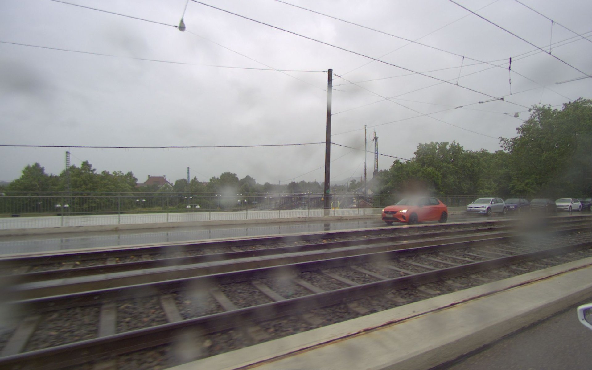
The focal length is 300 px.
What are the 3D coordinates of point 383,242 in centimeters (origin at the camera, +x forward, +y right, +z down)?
(735, 206, 128)

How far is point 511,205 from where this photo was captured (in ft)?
91.9

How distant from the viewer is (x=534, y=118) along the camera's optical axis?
5073cm

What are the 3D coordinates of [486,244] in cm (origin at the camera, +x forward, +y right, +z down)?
(795, 493, 145)

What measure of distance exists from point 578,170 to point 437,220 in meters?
62.2

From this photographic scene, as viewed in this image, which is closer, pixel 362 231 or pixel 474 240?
pixel 474 240

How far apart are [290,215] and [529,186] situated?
4500cm

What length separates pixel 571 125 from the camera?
4336 cm

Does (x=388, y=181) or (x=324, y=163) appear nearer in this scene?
(x=324, y=163)

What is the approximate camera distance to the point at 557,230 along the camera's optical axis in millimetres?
10597

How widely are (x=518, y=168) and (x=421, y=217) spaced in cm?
5280

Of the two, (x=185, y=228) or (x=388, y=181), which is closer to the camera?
(x=185, y=228)

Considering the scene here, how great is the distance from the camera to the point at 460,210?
88.3 feet

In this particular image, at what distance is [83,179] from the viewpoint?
226 feet

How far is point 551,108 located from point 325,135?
148 ft

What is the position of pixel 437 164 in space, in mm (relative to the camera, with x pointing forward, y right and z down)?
(77397, 35508, -5558)

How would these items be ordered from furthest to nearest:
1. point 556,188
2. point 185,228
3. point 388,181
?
point 556,188, point 388,181, point 185,228

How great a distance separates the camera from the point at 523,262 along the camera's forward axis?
19.6 feet

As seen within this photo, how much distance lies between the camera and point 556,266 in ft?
17.6

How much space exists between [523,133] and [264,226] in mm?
53879

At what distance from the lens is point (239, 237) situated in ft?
25.9

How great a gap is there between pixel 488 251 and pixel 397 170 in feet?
103

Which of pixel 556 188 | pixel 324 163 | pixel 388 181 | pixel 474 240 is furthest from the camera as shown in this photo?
pixel 556 188
